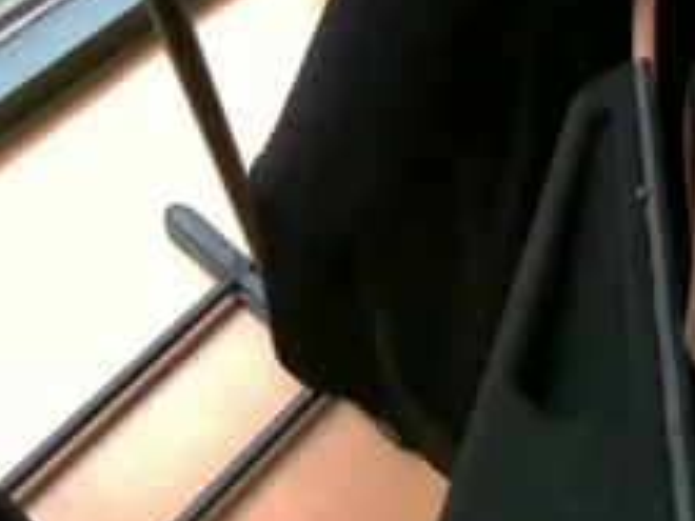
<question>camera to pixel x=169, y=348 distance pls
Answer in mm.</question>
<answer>1251 millimeters</answer>
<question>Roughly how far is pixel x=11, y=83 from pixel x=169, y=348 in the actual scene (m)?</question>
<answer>0.394 meters</answer>
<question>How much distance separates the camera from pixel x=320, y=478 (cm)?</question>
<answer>119.0 centimeters</answer>
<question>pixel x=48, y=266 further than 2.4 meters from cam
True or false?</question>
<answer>false</answer>
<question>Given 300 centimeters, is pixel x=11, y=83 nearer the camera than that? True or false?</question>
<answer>true</answer>
